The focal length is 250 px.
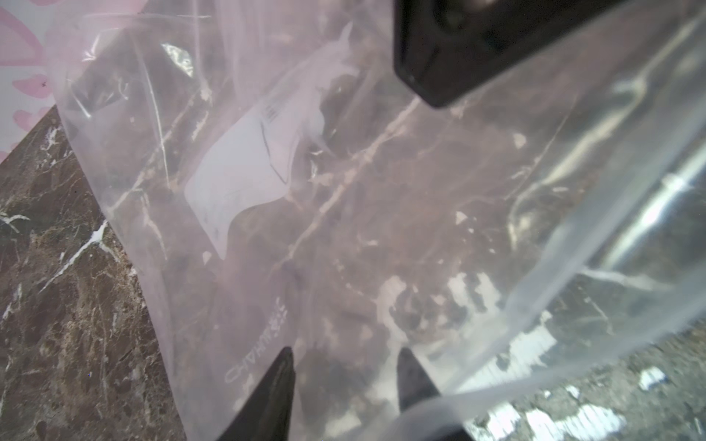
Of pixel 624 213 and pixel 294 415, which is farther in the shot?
pixel 294 415

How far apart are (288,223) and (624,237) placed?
0.616 ft

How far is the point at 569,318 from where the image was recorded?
123mm

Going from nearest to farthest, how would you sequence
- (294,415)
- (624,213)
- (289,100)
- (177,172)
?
(624,213), (294,415), (289,100), (177,172)

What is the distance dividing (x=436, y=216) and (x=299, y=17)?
188mm

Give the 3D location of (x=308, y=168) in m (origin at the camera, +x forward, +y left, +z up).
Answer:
(0.182, 0.026, 0.035)

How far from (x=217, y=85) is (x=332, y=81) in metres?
0.113

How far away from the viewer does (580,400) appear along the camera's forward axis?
11.8 cm

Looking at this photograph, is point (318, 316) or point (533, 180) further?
point (318, 316)

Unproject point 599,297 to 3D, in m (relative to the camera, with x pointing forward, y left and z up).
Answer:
(0.121, -0.125, -0.035)

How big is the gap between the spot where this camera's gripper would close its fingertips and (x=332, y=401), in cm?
8.2

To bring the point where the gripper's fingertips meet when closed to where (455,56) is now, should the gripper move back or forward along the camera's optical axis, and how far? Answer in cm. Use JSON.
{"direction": "back", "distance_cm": 4.9}

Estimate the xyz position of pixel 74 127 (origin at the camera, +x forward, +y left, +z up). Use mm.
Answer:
(290, 317, 102)

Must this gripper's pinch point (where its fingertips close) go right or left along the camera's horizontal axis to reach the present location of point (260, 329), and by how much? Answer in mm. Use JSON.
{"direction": "left", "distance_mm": 58}

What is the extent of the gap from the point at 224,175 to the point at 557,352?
243 mm

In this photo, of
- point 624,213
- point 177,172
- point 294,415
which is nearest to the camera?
point 624,213

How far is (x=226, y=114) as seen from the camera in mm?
216

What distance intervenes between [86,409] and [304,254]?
0.247m

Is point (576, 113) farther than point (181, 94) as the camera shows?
No

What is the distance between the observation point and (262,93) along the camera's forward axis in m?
0.206

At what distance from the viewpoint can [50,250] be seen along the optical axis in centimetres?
27.0

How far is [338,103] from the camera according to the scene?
0.597 ft

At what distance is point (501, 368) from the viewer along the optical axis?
0.424 feet

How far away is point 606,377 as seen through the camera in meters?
0.116

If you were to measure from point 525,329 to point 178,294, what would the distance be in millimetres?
243

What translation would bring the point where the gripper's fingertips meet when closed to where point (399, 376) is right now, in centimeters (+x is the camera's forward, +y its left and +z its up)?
(5.0, -3.3, -3.5)

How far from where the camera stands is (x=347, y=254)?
16.4cm
